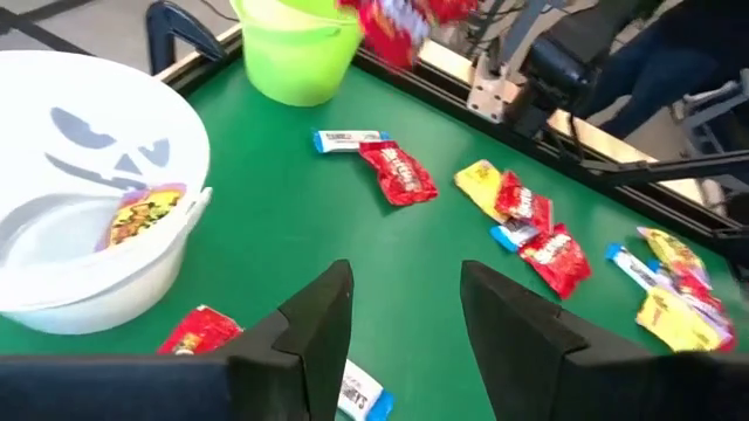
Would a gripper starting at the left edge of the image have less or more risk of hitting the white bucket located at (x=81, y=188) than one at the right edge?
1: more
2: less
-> 1: more
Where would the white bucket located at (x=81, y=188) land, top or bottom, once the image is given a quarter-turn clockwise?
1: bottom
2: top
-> 2: top
